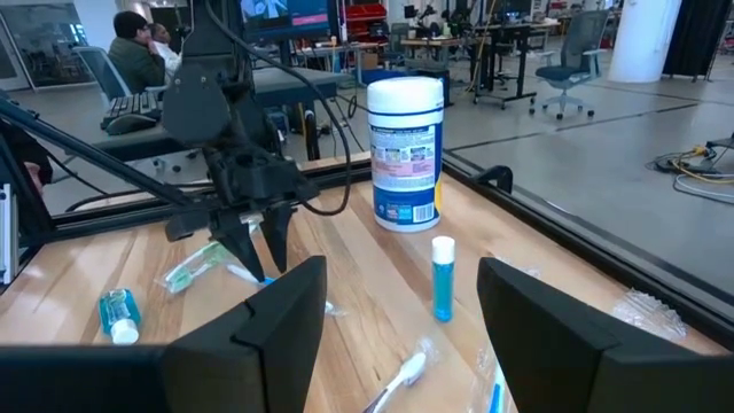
Sweeping upward from the bottom border of the picture, would the white cap at (444, 244) be reached before the toothbrush at (414, 366)?
no
Treating the image as a 2D array with row 0 at the bottom, is the toothbrush at (414, 366) in a lower-numbered row than the white cap at (444, 244)?
yes
